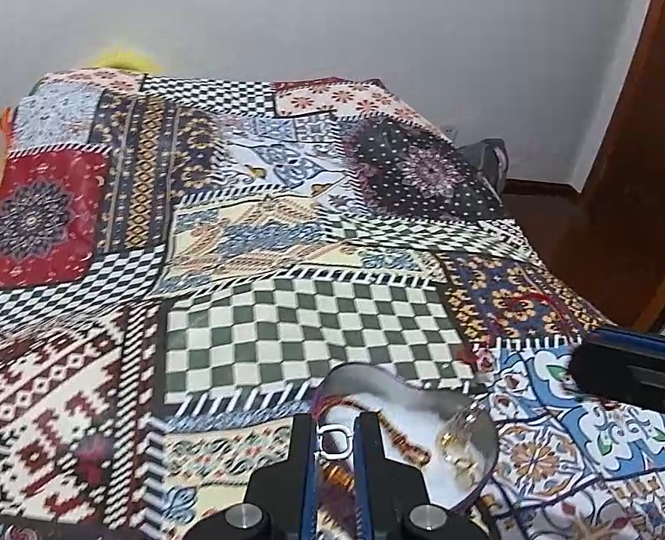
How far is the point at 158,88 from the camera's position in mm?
696

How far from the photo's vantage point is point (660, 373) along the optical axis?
0.107 m

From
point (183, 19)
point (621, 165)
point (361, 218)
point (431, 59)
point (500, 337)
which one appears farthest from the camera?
point (621, 165)

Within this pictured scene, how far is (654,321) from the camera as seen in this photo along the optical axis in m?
1.081

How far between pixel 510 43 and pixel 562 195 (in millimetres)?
905

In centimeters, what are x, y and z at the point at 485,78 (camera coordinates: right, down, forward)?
(59.2, -76.3, 162.3)

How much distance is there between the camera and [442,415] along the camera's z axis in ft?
0.790

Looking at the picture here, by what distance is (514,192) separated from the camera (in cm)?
204.3

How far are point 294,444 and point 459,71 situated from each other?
1746 mm

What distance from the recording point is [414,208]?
0.659 m

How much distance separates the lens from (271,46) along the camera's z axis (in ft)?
4.367

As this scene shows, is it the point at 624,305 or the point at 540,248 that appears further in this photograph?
the point at 540,248

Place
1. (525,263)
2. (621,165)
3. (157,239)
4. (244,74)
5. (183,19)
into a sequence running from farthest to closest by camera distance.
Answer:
(621,165), (244,74), (183,19), (157,239), (525,263)

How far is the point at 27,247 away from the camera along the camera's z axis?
0.450m

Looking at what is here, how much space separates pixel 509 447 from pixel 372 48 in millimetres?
1467

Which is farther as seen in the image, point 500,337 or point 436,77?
point 436,77

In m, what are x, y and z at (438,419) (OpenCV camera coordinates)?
(0.059, 0.082, 0.241)

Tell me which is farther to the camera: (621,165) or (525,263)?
(621,165)

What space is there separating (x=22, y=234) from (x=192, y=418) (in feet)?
1.265

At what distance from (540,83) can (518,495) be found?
1921 millimetres

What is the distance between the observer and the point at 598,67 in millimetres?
1709

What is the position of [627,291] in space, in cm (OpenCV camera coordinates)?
(120.1, 6.1, 159.4)

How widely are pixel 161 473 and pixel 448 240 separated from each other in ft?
1.150
